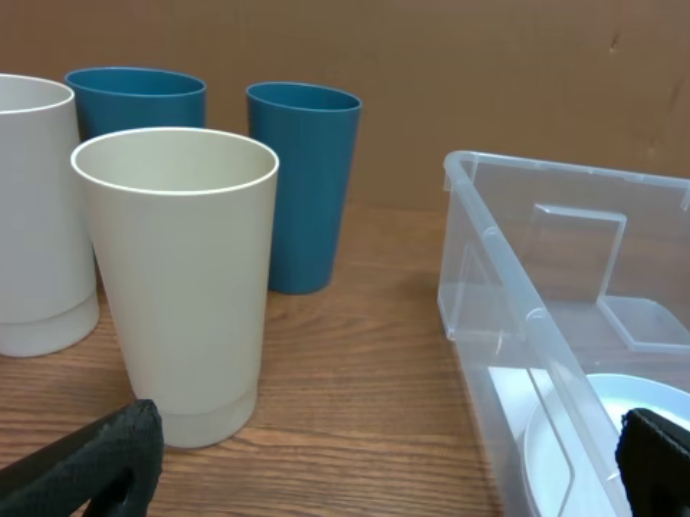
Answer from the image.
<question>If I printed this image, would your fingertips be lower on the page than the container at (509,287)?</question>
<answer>yes</answer>
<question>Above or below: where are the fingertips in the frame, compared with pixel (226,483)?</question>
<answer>above</answer>
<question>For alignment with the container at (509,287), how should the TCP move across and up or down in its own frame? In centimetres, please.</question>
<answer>right: 5.8 cm; down: 4.2 cm</answer>
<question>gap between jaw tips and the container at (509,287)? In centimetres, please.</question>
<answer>15.0 cm</answer>
